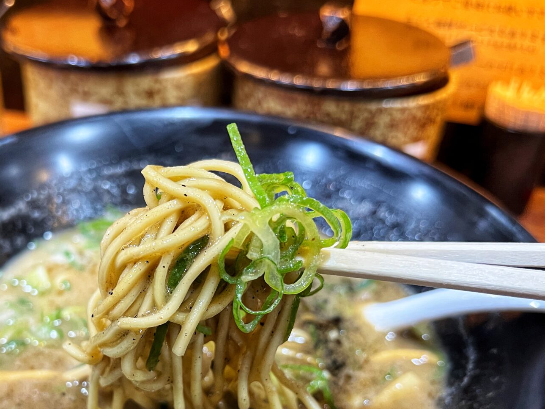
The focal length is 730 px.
* **range the sliced green onion at 247,164 to the noodle lifted by chopsticks at 215,312 (mm):** 43
